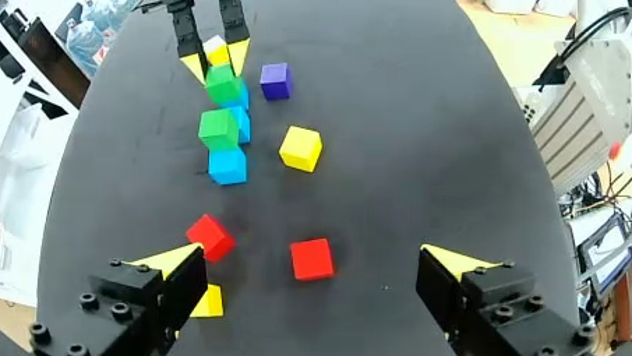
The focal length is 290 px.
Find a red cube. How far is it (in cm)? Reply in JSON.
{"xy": [313, 260], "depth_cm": 22.3}
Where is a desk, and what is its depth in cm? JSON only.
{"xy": [410, 122], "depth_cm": 31.0}
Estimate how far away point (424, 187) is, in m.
0.270
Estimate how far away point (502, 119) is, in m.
0.294
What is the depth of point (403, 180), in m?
0.277
